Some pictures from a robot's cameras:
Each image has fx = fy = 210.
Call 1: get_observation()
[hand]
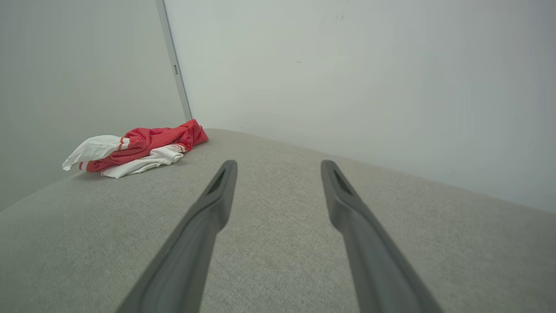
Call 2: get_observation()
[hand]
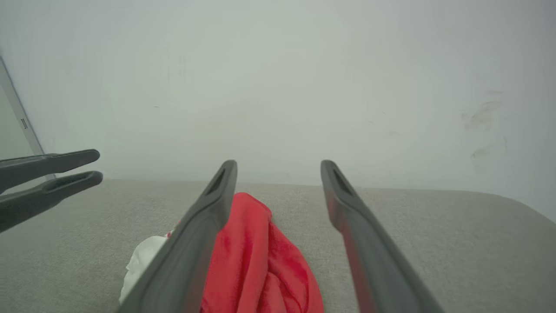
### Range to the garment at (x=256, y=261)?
Roughly 7.9 inches from the viewpoint.

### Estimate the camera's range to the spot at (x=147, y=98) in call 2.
Somewhere near 24.5 inches.

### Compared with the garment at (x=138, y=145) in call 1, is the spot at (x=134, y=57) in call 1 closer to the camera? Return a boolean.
False

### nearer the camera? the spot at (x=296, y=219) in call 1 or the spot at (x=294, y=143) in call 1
The spot at (x=296, y=219) in call 1 is closer to the camera.

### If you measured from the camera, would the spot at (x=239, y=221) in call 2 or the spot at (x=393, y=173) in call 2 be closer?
Looks like the spot at (x=239, y=221) in call 2.

